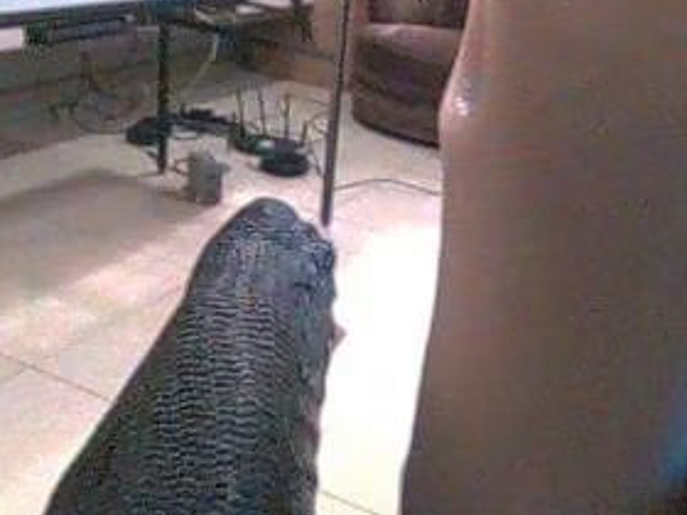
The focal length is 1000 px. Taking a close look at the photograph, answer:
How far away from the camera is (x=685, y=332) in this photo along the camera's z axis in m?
0.063

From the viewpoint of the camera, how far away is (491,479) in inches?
2.86

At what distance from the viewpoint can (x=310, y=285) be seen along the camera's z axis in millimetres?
85

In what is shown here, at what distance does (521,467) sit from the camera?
0.071 m

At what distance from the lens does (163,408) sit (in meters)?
0.071

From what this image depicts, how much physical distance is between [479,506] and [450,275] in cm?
1.8

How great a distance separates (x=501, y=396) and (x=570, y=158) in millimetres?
18

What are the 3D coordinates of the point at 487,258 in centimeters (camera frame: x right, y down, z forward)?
(1.0, 0.0, 6.7)

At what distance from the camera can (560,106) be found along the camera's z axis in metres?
0.060

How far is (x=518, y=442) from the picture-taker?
7.0cm

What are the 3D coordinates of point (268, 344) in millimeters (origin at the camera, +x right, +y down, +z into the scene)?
(-6, 7, 77)

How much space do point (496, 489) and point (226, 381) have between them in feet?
0.069

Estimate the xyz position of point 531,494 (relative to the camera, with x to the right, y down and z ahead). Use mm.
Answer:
(13, 17, 71)

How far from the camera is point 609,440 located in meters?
0.067

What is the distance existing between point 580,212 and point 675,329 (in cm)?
1.0

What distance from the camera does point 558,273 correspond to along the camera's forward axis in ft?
0.207
